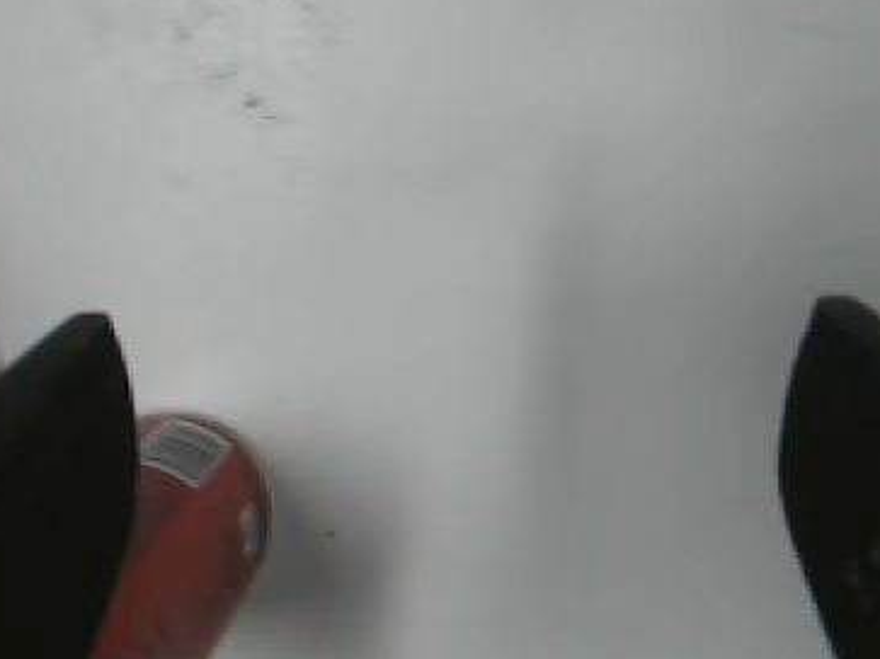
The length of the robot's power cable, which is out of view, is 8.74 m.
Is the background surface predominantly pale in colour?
Yes, the background surface is predominantly pale.
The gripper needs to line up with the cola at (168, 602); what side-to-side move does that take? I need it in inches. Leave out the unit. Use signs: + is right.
-2.4
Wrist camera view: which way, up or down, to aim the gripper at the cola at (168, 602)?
down
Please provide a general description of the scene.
The image shows a pale, mostly empty surface with some dark smudges and soft shadows. A rounded red object bearing a barcode-like label lies at the lower left, partly hidden by a dark gripper finger. A second dark finger is visible at the right edge.
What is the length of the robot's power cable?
The length of the robot's power cable is 8.74 m.
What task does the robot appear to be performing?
The gripper appears to be positioned near an object on the surface, possibly in order to pick it up, although the exact task is unclear.
